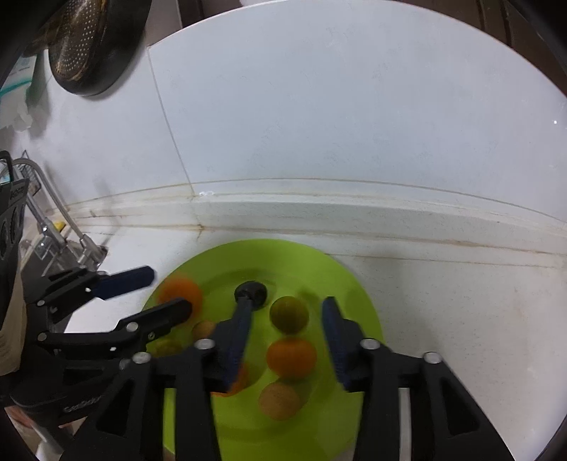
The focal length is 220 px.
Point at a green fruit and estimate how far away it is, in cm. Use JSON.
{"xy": [288, 312], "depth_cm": 14.6}
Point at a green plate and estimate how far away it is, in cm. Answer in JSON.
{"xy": [323, 428], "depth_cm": 10.3}
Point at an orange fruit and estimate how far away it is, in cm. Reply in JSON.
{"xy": [292, 357], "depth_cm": 12.8}
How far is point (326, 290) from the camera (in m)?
0.178
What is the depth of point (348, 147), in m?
0.181
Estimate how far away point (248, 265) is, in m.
0.209
